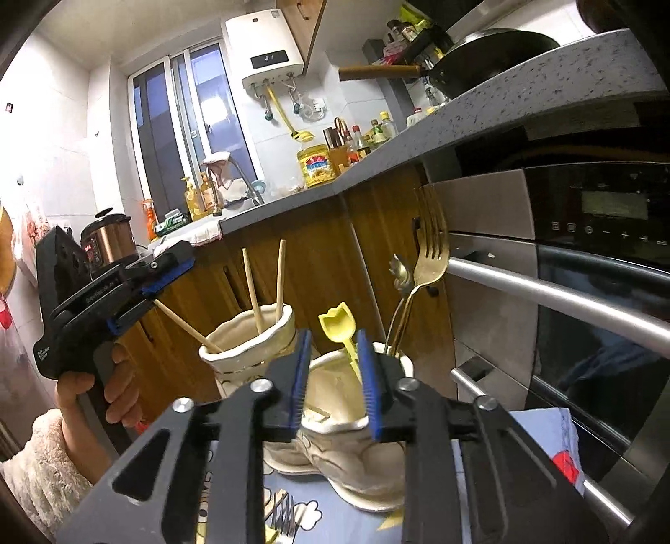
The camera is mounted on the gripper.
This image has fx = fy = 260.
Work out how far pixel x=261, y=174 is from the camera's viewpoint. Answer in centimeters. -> 133.0 cm.
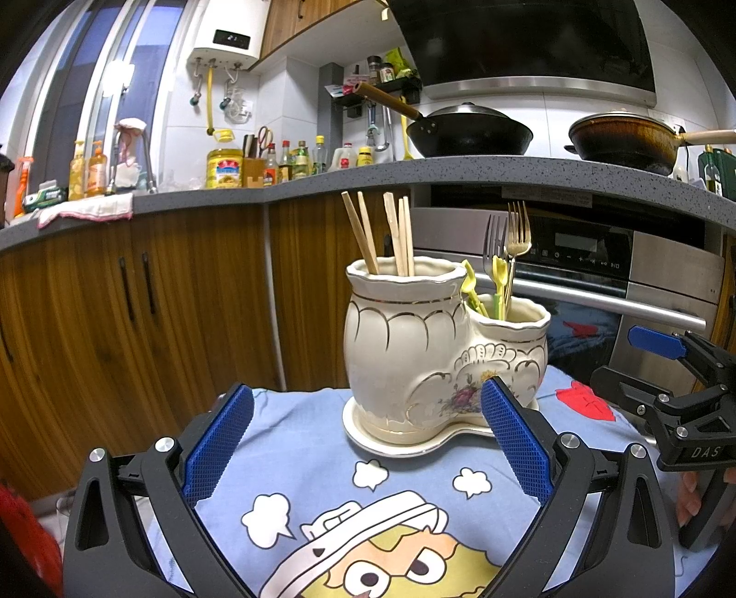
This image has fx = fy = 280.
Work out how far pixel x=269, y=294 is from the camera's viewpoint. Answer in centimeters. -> 83.7 cm.
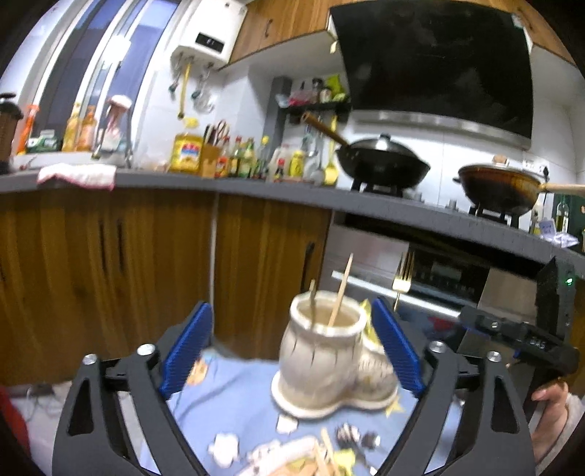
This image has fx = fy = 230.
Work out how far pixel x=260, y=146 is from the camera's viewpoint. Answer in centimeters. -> 111.3 cm.
